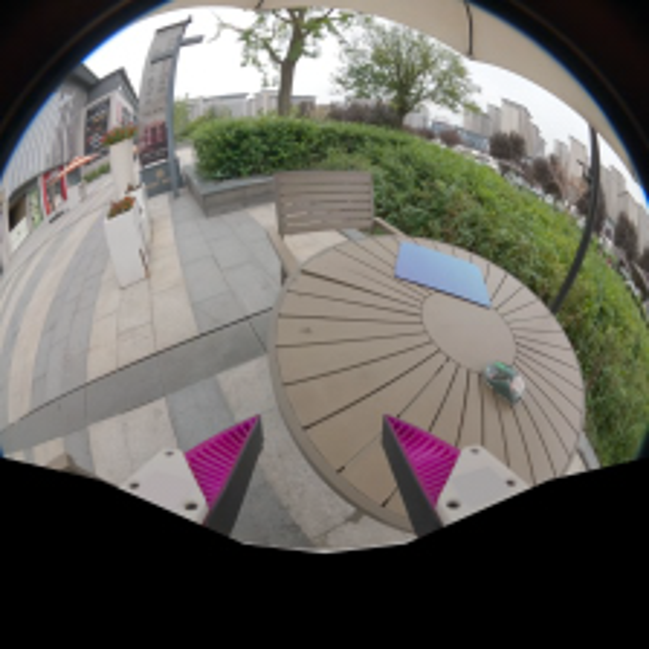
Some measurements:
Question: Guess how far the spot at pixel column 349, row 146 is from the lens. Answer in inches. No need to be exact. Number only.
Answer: 123

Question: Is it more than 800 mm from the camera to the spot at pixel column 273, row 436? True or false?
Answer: true

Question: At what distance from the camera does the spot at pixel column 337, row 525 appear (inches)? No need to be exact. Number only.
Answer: 31

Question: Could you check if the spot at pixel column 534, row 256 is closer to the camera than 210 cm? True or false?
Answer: true

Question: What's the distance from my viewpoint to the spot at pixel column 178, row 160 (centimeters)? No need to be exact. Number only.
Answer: 315

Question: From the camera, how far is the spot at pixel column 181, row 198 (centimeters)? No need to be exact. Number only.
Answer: 326

